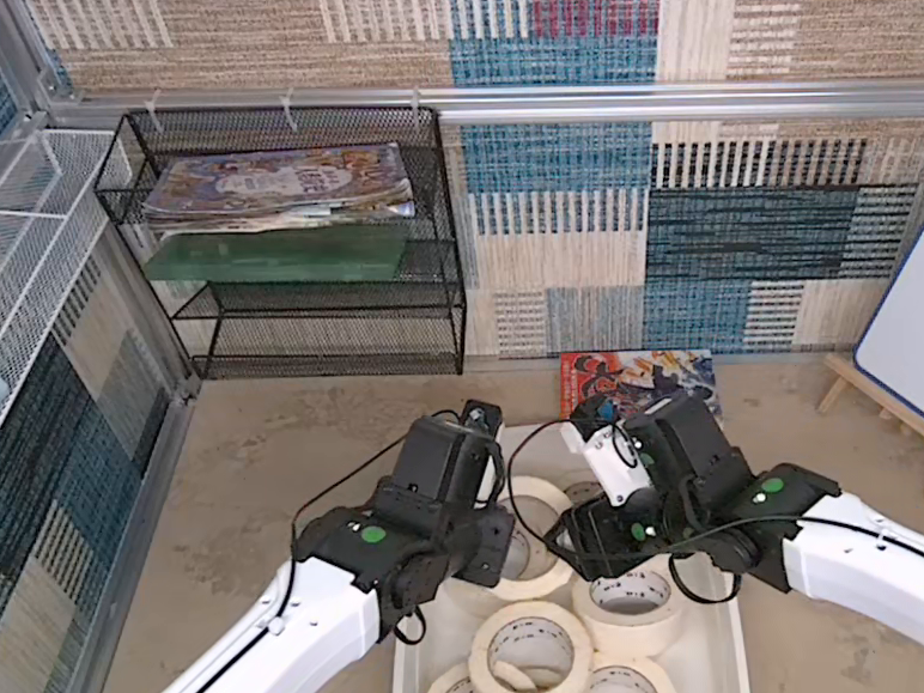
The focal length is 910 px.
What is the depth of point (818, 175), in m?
1.077
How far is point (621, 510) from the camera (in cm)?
76.7
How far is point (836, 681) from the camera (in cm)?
94.4
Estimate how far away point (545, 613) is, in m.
0.869
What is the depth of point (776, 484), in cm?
64.8
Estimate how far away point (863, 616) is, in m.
0.591
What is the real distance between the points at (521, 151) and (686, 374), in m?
0.359
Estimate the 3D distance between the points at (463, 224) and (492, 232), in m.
0.038
